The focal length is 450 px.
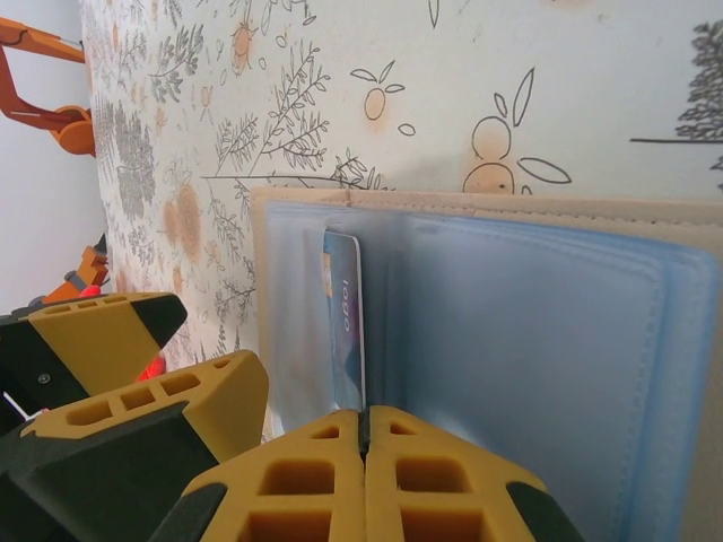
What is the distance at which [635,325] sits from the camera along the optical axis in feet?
0.23

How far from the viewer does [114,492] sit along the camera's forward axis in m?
0.11

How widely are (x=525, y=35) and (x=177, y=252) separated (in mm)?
260

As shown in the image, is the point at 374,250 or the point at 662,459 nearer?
the point at 662,459

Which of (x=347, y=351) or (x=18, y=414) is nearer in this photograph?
(x=347, y=351)

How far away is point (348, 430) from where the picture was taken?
8.0 cm

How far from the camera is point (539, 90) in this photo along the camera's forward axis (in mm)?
80

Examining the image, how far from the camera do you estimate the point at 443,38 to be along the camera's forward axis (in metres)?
0.10

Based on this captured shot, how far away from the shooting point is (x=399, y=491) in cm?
6.1

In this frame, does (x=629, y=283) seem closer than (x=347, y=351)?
Yes

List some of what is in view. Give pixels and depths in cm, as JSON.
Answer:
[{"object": "card holder", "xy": [542, 339], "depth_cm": 8.4}]

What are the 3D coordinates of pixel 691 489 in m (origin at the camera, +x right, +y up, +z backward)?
(0.051, -0.034, -0.068)

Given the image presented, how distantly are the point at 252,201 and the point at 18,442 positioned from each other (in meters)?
0.11

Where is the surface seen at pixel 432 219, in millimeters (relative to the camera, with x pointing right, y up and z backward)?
(16, 12, -105)

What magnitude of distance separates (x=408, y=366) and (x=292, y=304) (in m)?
0.06

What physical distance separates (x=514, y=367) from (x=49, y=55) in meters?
0.69

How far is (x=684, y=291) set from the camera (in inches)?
2.54

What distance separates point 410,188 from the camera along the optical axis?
0.11 meters
